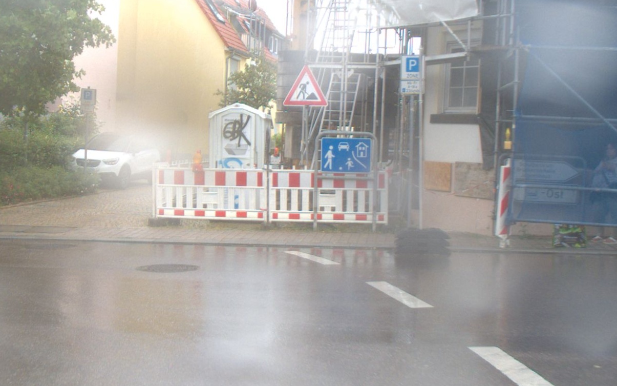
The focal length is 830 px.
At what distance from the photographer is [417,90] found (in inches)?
573

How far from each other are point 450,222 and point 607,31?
13.5ft

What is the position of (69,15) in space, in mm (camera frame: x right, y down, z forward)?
(-5169, -3656, 17461)

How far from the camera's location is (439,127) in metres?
15.5

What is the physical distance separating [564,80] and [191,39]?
93.3 feet

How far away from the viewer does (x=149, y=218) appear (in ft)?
55.8

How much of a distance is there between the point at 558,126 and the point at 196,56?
28.4m

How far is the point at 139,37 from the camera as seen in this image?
134 ft

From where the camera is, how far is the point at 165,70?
134 ft

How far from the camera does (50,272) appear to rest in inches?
388

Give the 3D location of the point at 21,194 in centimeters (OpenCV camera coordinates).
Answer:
(-665, 3, 1881)

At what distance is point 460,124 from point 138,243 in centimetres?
618

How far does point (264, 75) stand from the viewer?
126 ft

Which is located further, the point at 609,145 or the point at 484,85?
the point at 484,85

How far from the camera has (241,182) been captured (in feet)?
49.6

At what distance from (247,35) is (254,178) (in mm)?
30243

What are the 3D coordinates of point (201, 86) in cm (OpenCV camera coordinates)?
(-530, -499, 4042)

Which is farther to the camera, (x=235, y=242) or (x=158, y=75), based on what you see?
(x=158, y=75)

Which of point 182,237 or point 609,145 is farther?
point 182,237

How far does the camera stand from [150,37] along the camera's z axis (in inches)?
1606

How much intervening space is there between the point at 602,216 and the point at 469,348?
11.5 feet

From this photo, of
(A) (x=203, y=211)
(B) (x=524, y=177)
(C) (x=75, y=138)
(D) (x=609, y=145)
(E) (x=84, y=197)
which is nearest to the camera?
(D) (x=609, y=145)

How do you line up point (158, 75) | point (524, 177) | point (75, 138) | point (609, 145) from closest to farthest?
point (609, 145) < point (524, 177) < point (75, 138) < point (158, 75)
